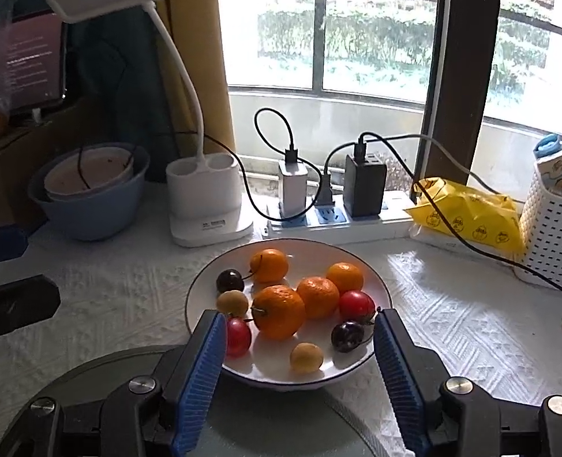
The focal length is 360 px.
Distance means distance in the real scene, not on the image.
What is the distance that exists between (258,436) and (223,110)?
36.2 centimetres

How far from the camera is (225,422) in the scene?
232 mm

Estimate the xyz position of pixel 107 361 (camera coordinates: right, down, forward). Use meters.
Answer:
(-0.153, 0.116, 0.270)

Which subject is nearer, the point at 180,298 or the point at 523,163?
the point at 180,298

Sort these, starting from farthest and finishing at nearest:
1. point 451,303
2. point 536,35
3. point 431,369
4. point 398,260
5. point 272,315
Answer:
point 536,35 → point 398,260 → point 451,303 → point 272,315 → point 431,369

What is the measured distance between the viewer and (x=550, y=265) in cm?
30.9

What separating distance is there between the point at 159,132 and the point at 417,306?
15.52 inches

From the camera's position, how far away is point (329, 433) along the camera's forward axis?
224mm

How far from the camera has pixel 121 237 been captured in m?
0.419

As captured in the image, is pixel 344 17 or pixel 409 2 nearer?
pixel 409 2

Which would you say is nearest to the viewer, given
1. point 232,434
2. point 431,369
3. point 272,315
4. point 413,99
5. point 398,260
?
point 431,369

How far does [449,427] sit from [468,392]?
0.011 meters

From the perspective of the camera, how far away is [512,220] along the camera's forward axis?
0.337 metres

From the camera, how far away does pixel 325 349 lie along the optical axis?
0.917 feet

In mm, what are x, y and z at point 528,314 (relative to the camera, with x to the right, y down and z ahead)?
(255, 90, 297)

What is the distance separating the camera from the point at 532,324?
0.285 metres

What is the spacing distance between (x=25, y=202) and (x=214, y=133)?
0.917ft

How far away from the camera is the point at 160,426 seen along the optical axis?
6.7 centimetres

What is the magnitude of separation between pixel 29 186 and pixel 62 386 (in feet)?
0.826

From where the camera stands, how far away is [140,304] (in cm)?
33.1

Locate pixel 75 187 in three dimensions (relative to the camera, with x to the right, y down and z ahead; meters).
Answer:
(-0.279, -0.054, 0.424)

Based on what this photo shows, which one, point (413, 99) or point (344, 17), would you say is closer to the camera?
point (344, 17)
